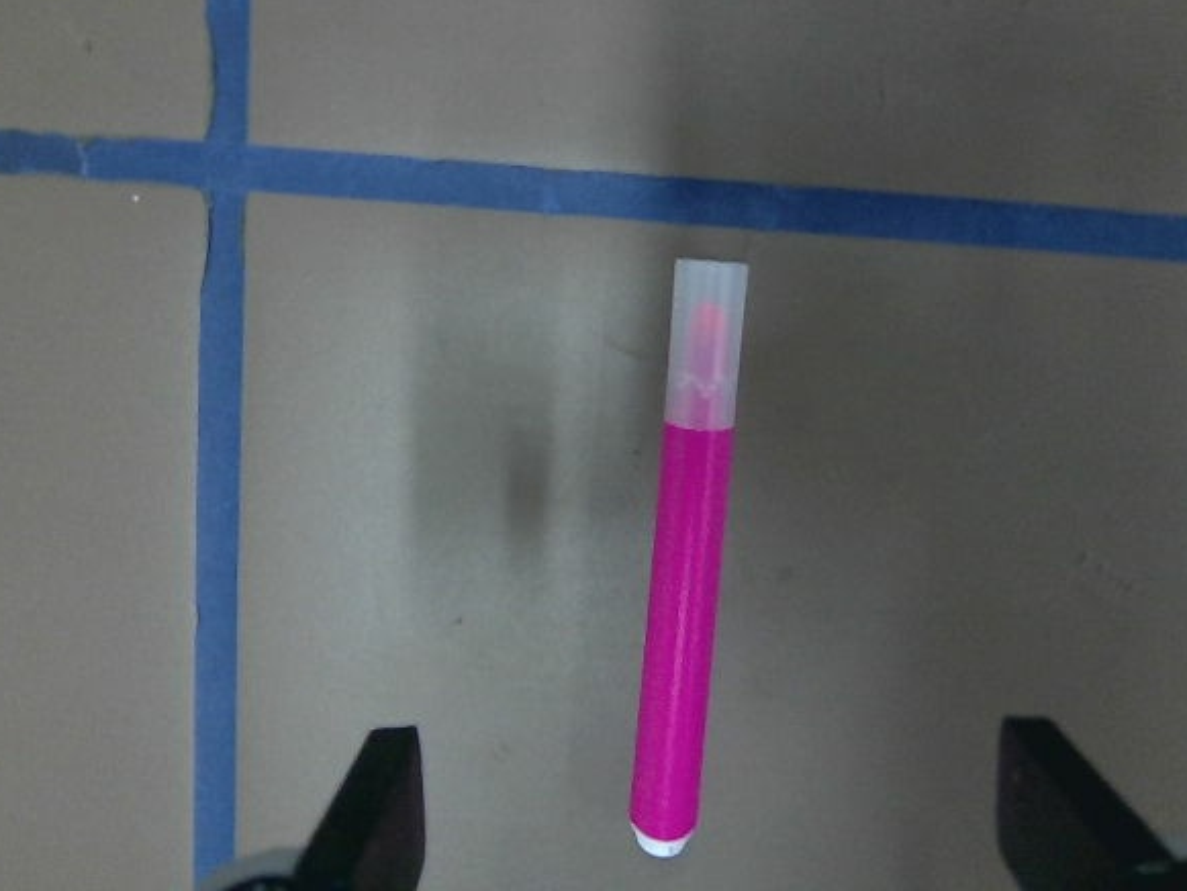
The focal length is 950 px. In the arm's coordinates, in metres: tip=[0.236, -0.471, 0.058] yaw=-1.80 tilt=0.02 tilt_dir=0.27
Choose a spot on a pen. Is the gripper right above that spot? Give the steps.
Pen: pixel (689, 644)
Spot straight below the gripper: (691, 642)
Gap right in the image ~ 0.000 m
Gap up in the image ~ -0.001 m
Image right, in the arm's axes = (cos(yaw), sin(yaw)) = (cos(-1.80), sin(-1.80)) = (-0.227, -0.974)
Image up, in the arm's axes = (-sin(yaw), cos(yaw)) = (0.974, -0.227)
Move = gap right * image right + gap up * image up = 0.000 * (-0.227, -0.974) + (-0.001) * (0.974, -0.227) = (-0.001, 0.000) m
Goal = tip + move = (0.236, -0.471) + (-0.001, 0.000) = (0.235, -0.471) m
Length of the move = sqrt((-0.001)**2 + 0.000**2) = 0.001 m
Lined up (within 0.02 m)? 0.001 < 0.02, so yes
